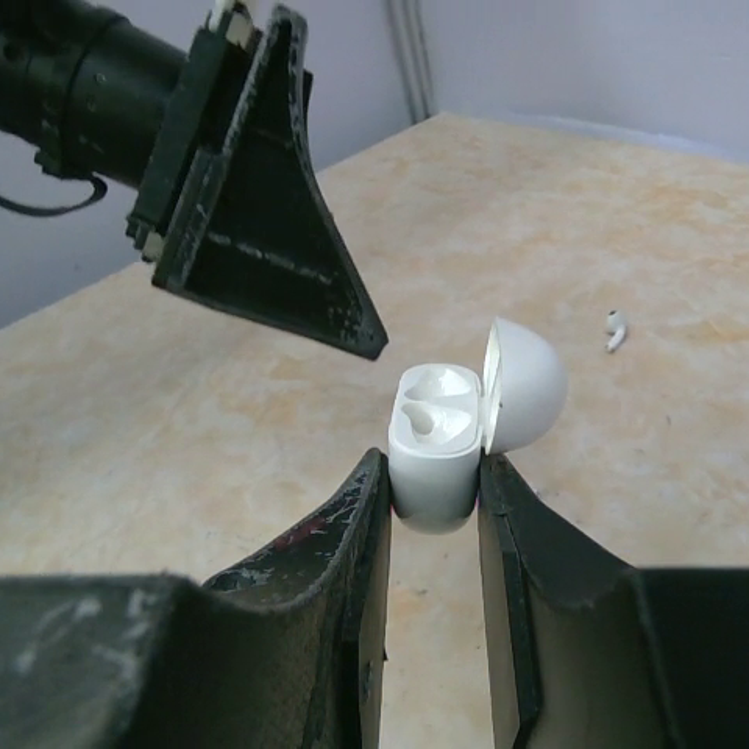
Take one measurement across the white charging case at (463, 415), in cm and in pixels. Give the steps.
Actual span ~ 4.8 cm
Edges: (393, 492), (538, 334)
Span in pixels = sqrt((538 - 393)**2 + (492 - 334)**2) = 214 px
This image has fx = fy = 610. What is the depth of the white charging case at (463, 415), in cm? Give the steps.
Distance = focal length * actual span / span in pixels = 610 * 4.8 / 214 = 13.7 cm
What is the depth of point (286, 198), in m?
0.213
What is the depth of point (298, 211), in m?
0.216
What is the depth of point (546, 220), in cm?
57.7
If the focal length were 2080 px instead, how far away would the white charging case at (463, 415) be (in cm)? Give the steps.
Distance = focal length * actual span / span in pixels = 2080 * 4.8 / 214 = 46.7 cm
